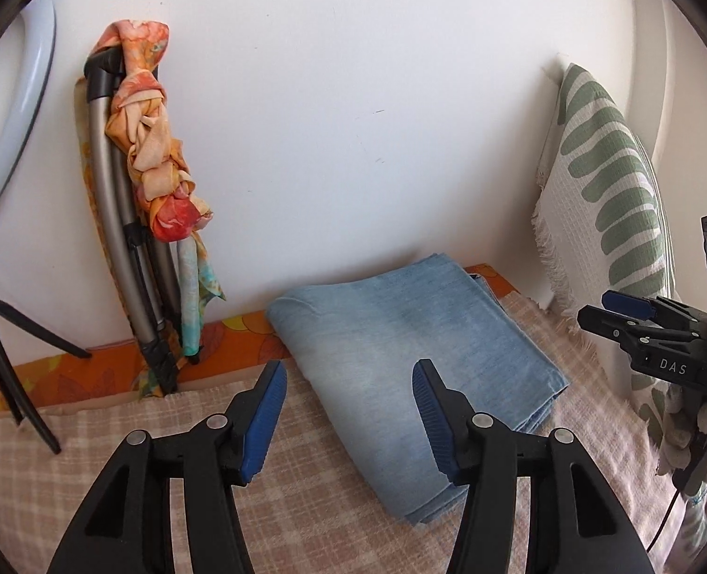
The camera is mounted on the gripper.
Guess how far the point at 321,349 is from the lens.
Around 9.9 in.
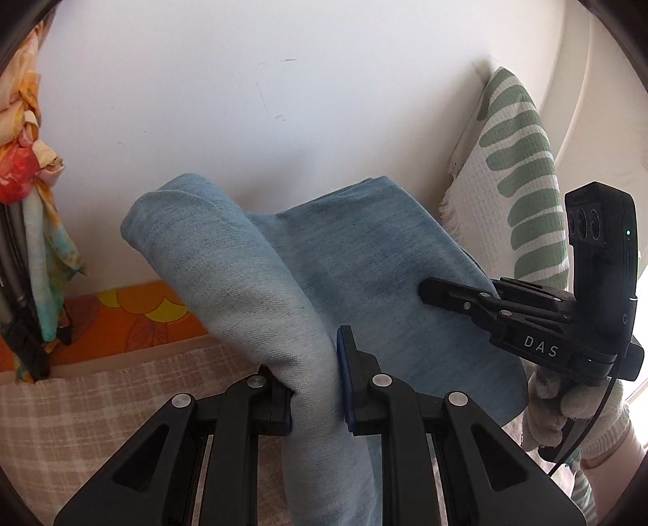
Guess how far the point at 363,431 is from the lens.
Around 2.6 in.
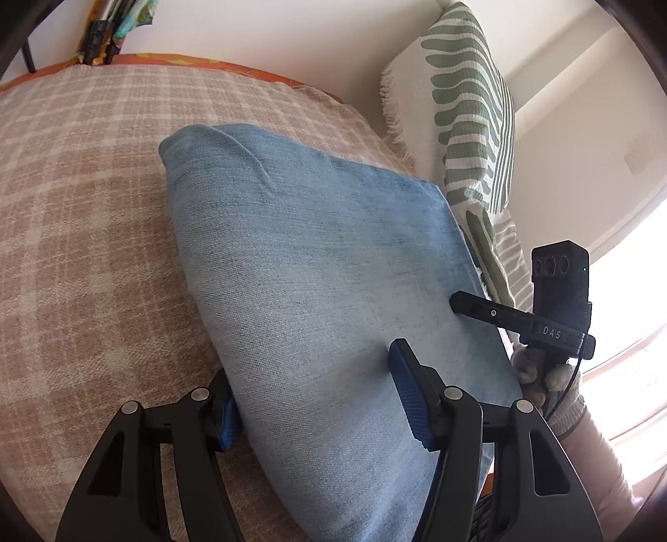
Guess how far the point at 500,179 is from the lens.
Around 25.1 in.
